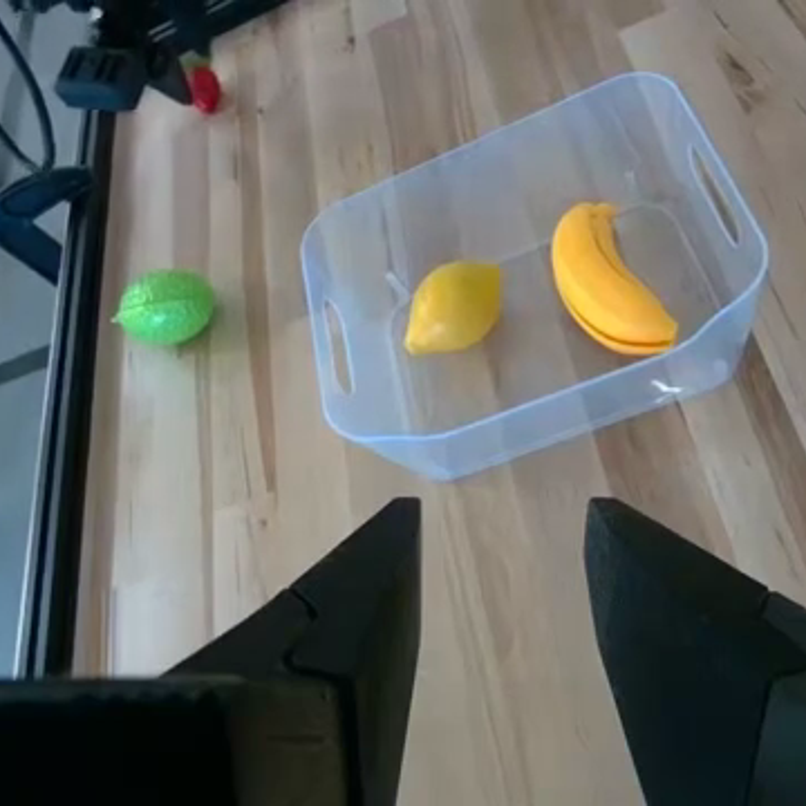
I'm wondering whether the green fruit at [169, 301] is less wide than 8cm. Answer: yes
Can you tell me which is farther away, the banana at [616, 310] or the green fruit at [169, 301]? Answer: the green fruit
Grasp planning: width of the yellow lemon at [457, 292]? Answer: 4.7cm
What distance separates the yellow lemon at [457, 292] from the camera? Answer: 37.6cm
